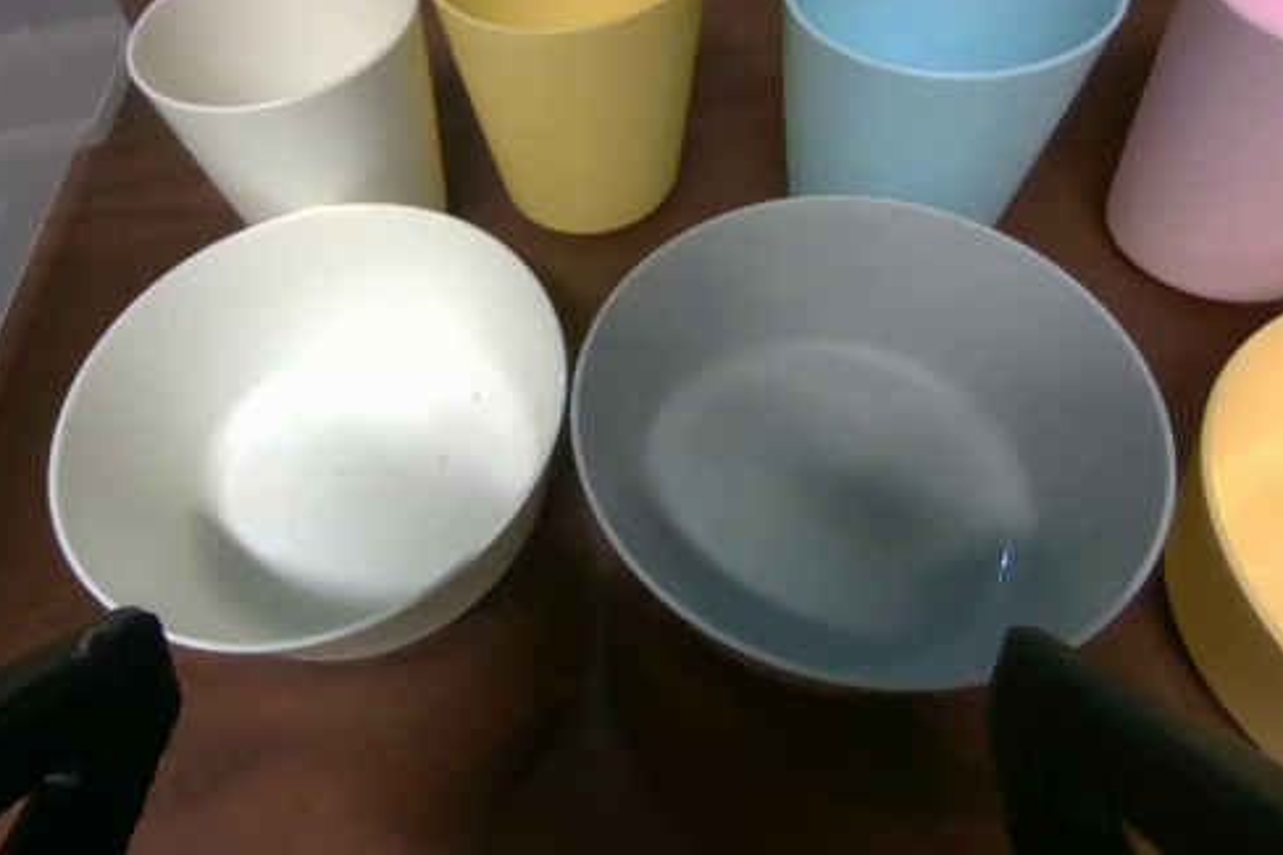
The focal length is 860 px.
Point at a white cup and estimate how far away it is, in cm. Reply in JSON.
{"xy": [274, 48], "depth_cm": 25.4}
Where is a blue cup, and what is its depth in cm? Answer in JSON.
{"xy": [958, 3], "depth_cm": 23.2}
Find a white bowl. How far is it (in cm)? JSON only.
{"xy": [316, 406], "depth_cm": 25.1}
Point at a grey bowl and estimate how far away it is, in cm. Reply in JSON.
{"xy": [871, 424], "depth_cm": 22.6}
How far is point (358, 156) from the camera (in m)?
0.227
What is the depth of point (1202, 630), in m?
0.170
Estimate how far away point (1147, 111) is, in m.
0.220
